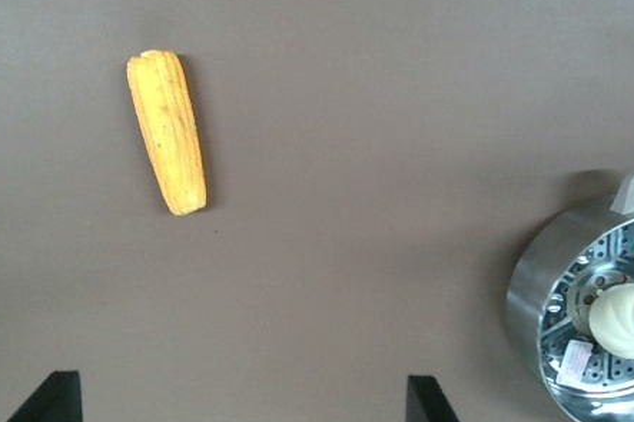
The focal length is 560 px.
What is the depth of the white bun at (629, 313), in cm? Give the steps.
Real size ≈ 7.6 cm
Endpoints: (629, 283), (629, 359)
Size in the image = 359 - 283 = 76 px
Depth = focal length * real size / size in the image = 560 * 7.6 / 76 = 56.0 cm
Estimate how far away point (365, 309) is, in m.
0.594
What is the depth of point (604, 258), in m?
0.578
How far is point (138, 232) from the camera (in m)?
0.572
